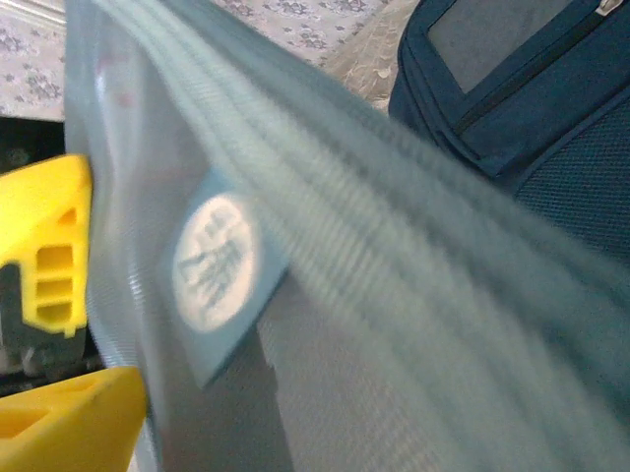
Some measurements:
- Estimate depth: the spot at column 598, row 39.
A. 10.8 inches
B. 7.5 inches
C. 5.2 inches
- B
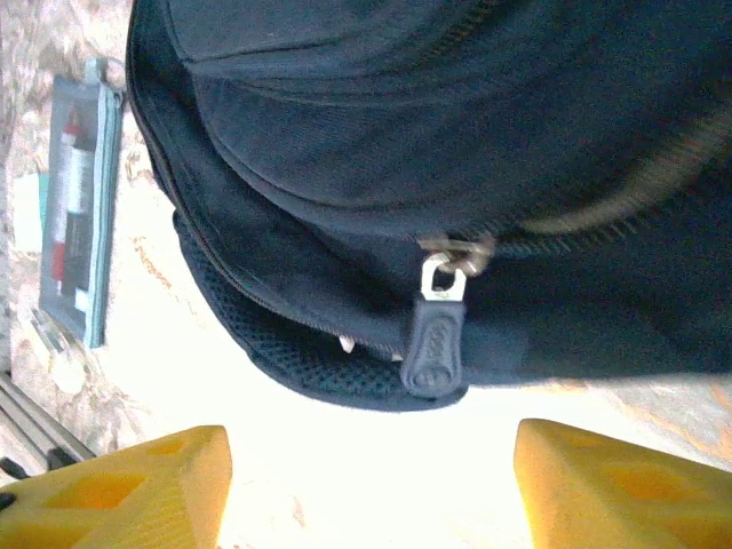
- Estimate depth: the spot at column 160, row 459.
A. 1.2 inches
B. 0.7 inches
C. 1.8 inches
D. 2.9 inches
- D
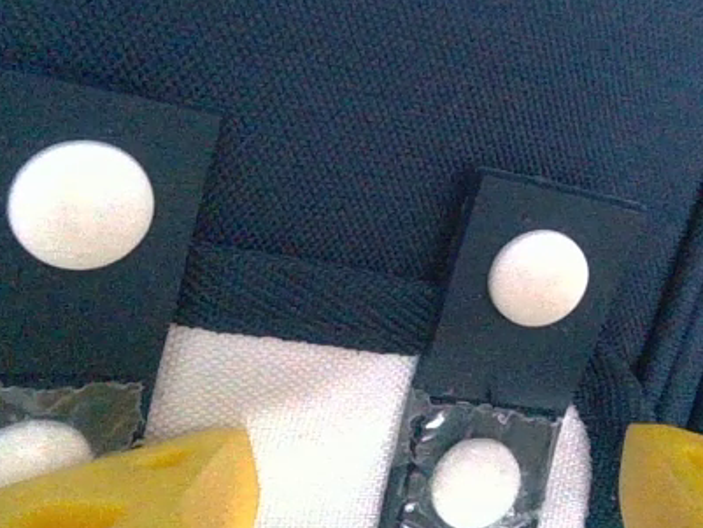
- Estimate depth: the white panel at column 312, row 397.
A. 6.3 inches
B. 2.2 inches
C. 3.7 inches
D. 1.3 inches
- C
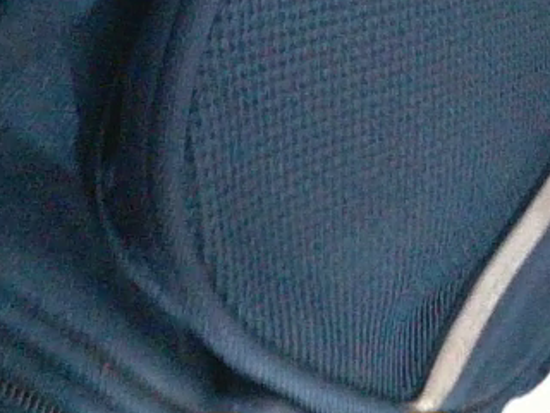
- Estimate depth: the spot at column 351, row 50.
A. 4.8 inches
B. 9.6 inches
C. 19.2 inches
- A
